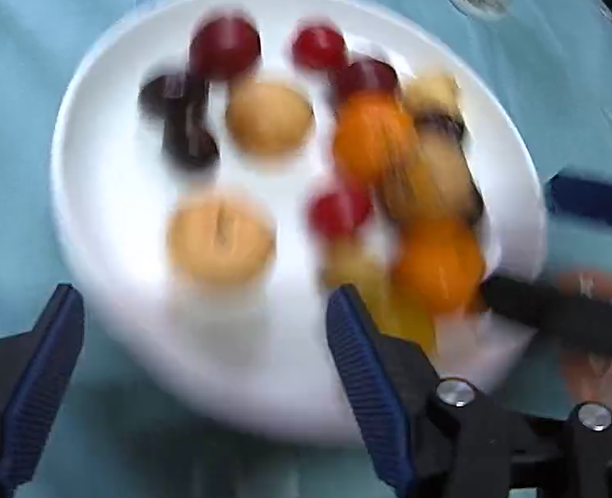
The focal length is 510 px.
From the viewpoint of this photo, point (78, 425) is 17.8 cm away.
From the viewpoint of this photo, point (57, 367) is 9.3 cm away.
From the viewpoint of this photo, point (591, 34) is 42.4 cm away.
